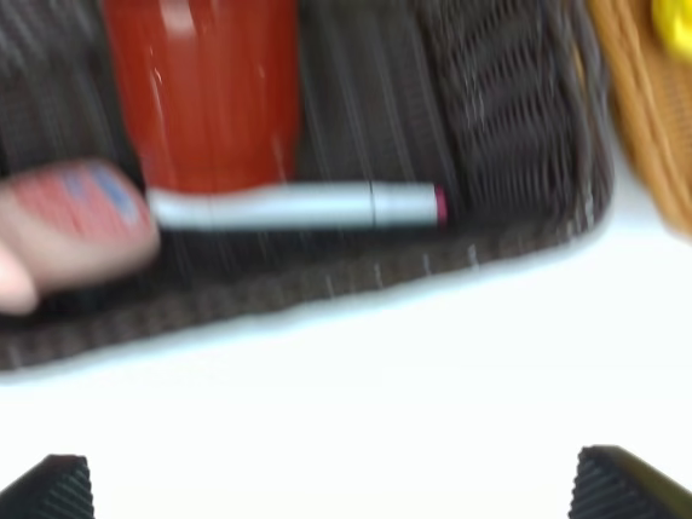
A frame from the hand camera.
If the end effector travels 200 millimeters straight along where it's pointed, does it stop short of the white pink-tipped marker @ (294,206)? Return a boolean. True
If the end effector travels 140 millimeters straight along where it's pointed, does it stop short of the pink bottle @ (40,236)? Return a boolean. True
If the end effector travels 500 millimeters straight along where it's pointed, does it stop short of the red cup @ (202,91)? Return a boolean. False
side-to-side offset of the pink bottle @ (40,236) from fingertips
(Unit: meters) 0.111 meters left.
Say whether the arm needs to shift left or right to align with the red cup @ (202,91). Left.
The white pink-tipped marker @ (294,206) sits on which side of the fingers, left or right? Left.
